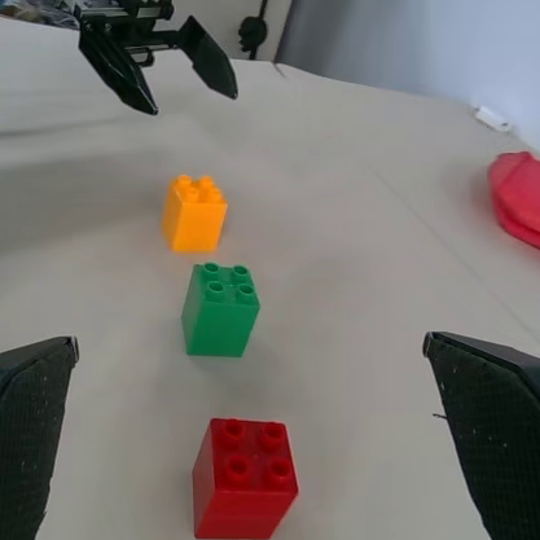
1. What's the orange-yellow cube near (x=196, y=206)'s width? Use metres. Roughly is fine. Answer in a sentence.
My estimate is 0.04 m.
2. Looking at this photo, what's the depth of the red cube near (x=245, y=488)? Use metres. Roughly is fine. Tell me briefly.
Roughly 0.18 m.
